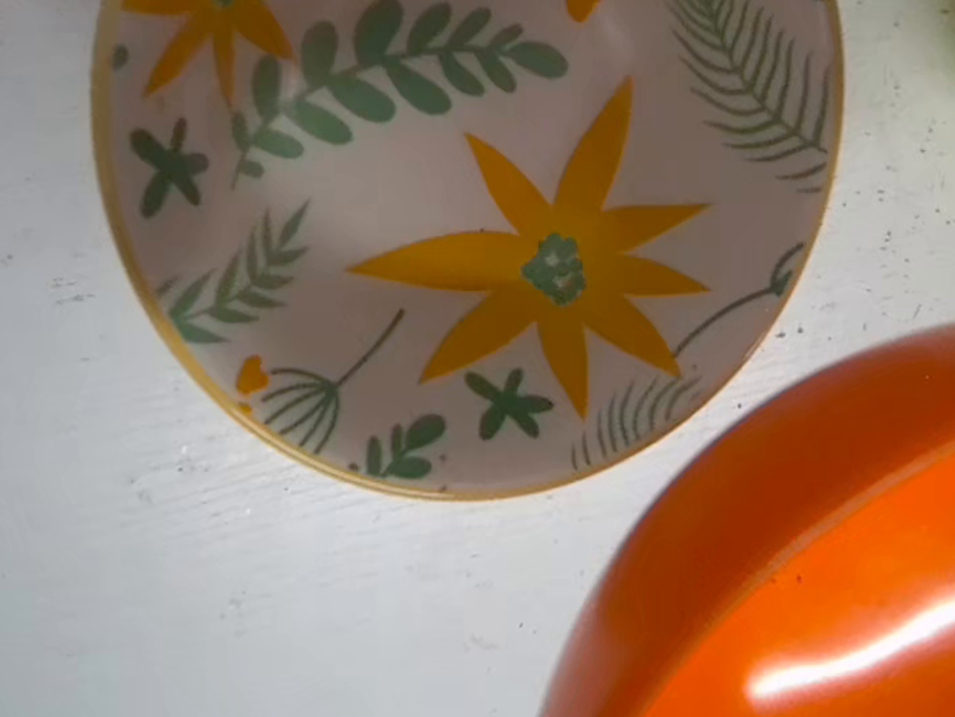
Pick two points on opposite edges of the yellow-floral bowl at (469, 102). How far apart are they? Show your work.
Physical size: about 12.0 cm
Edge pixels: (99, 180), (832, 9)
Size in the image = sqrt((832 - 99)^2 + (180 - 9)^2) = 753 px
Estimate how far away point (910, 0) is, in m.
0.26
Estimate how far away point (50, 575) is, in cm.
24.0
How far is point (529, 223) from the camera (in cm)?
19.7
